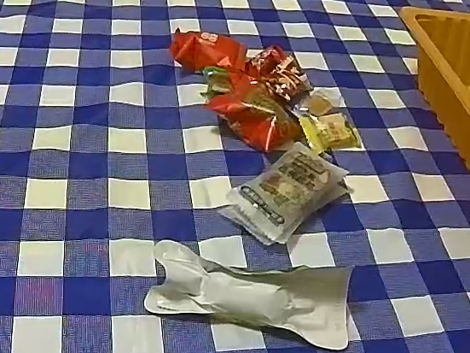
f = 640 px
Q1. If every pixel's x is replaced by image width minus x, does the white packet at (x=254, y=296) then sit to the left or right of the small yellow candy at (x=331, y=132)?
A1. right

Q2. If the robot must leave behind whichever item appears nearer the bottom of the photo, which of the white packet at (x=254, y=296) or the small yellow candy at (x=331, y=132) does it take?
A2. the small yellow candy

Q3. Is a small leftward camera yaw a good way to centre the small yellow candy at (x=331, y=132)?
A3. no

